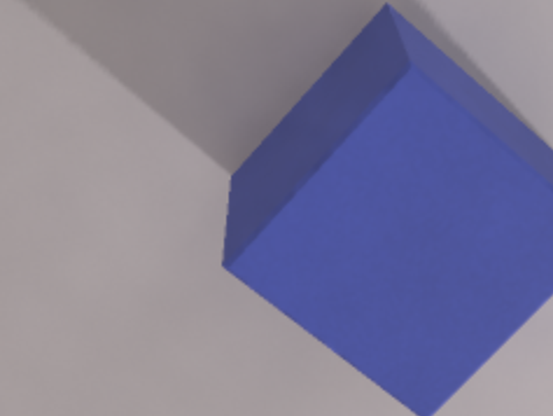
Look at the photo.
- Give an estimate of the distance between point [498, 129] and point [33, 129]. In m, please.
- 0.07m.
- Is the distance from the camera to point [194, 50] greater than the distance to the block at pixel [407, 216]? Answer yes or no.
- Yes.
- camera to point [278, 87] distance pls
In m, please.
- 0.19m.
- What's nearer the camera in this picture, point [26, 363] or point [498, 129]?
- Point [498, 129].
- Seen from the camera, which is farther off, point [547, 274] or point [103, 68]?
- Point [103, 68].
- Please report the distance between the lens and point [33, 129]. In m, please.
- 0.19m.
- How far is point [103, 68] away from the block at pixel [407, 216] (m)?
- 0.06m.
- What's the spatial distance between point [547, 274] and point [194, 50] (m)?
- 0.06m.
